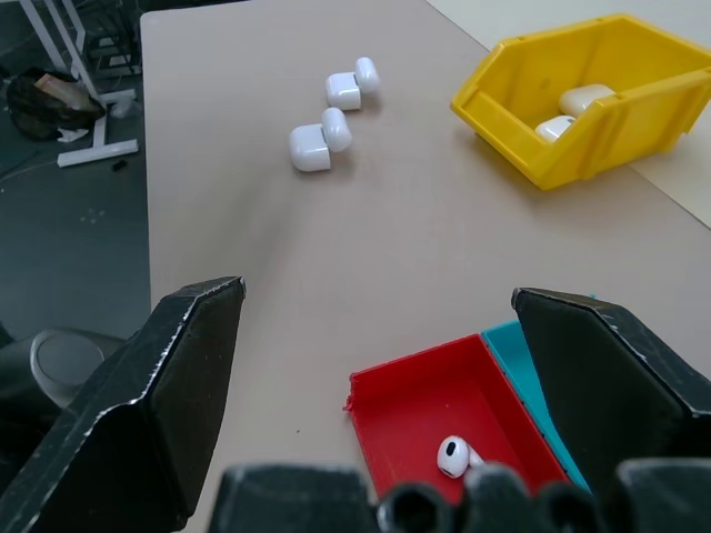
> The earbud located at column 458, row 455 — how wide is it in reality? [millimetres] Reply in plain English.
About 17 mm, judging by the image.
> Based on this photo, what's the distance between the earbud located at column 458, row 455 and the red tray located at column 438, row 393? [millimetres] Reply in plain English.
About 35 mm.
